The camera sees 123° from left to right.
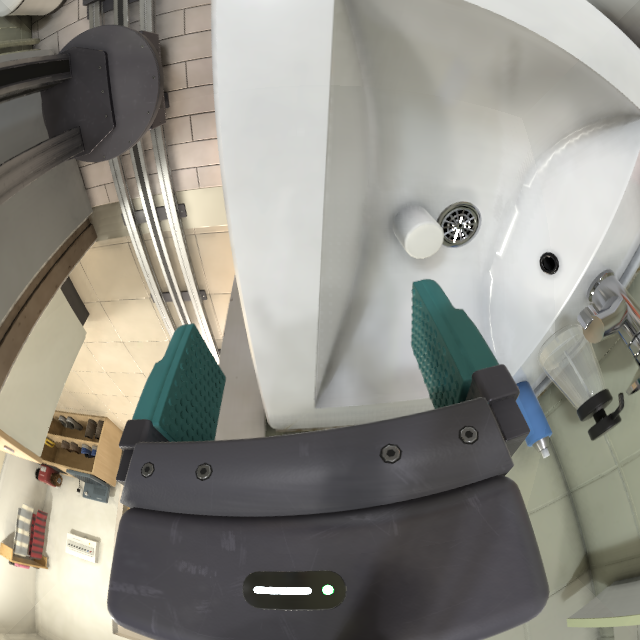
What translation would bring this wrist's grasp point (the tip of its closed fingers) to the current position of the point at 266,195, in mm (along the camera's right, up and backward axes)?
(-28, 83, -40)

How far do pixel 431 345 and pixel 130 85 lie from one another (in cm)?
93.8

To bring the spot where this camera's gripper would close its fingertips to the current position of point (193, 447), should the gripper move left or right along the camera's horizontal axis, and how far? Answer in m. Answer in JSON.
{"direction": "left", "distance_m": 0.027}

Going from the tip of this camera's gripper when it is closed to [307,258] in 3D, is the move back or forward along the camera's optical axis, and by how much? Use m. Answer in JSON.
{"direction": "forward", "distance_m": 0.077}

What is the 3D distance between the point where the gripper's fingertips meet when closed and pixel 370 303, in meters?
0.248

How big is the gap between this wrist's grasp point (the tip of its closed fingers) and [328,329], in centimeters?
18.6

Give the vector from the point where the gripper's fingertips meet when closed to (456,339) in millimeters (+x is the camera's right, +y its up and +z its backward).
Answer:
(48, 1, 45)

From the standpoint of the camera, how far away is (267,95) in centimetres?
12.7

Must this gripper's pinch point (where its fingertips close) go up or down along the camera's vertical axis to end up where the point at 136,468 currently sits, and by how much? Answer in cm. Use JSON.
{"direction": "down", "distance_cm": 3.3}

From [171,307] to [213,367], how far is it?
1.463 m

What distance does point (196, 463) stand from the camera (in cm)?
6.3

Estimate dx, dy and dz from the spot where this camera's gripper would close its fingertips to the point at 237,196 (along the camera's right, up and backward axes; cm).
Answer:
(-4.6, 8.3, -3.8)

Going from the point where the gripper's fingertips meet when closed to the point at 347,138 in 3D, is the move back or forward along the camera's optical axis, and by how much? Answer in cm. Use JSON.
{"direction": "forward", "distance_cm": 5.5}

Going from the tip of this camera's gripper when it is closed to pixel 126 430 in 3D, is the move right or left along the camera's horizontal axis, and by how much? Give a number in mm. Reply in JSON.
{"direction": "left", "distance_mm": 58}

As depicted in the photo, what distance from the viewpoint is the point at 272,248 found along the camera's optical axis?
7.85 inches

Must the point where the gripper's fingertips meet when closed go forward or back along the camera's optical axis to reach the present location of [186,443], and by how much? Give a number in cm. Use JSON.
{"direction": "back", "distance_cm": 6.3}

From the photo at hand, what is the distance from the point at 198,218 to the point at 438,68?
111.8 centimetres

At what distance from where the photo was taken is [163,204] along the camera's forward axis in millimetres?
1017

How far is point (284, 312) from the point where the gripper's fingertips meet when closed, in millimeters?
116

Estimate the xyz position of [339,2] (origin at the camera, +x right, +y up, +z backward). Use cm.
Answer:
(1.0, 17.1, -9.5)
